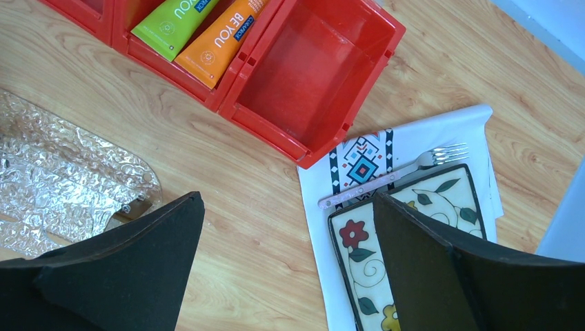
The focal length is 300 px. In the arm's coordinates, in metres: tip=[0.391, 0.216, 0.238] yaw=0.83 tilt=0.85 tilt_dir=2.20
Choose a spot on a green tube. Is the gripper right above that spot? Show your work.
Green tube: pixel (172, 24)
Spot straight below the gripper: (247, 170)
Error right in the picture ≈ -0.077 m
Error up in the picture ≈ 0.151 m
Picture right, in the arm's axes = (cos(yaw), sin(yaw)) = (cos(0.83), sin(0.83)) = (0.675, 0.738)
Picture up, in the arm's axes = (-sin(yaw), cos(yaw)) = (-0.738, 0.675)
Move = error right * picture right + error up * picture up = -0.077 * (0.675, 0.738) + 0.151 * (-0.738, 0.675) = (-0.163, 0.045) m
New position = tip + move = (0.391, 0.216) + (-0.163, 0.045) = (0.228, 0.261) m
Length of the move = sqrt((-0.163)^2 + 0.045^2) = 0.169 m
Lined up (within 0.02 m)? 0.169 >= 0.02, so no
